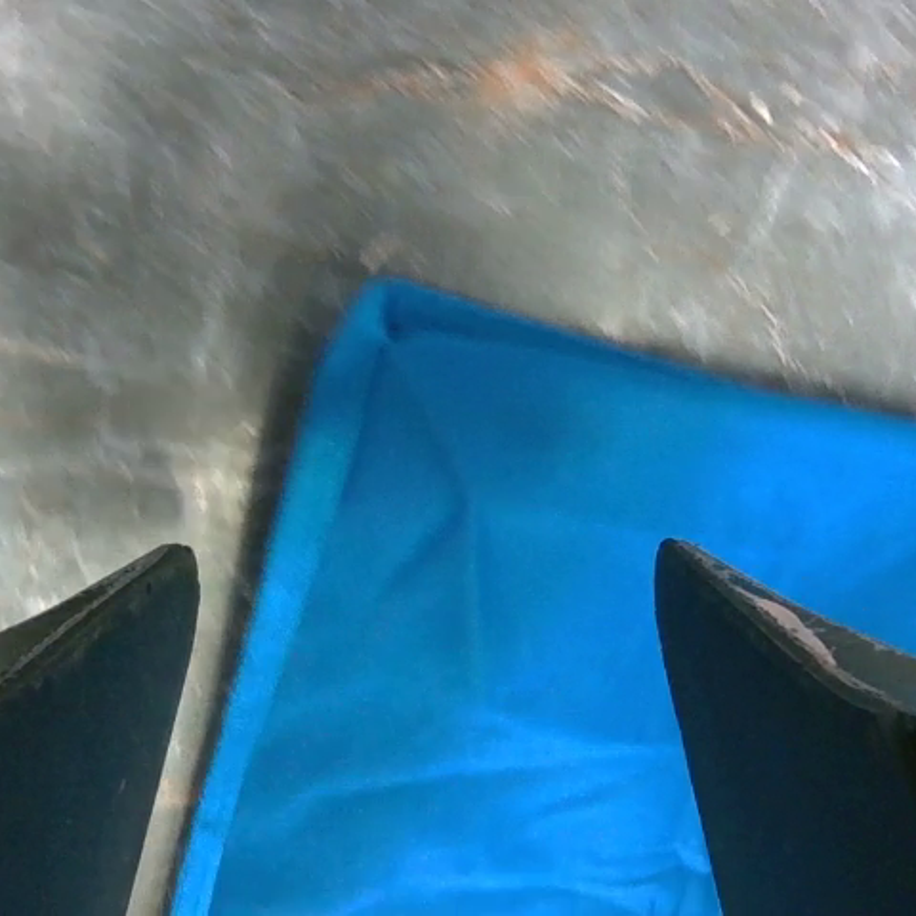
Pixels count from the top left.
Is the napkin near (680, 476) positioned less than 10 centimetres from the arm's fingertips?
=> Yes
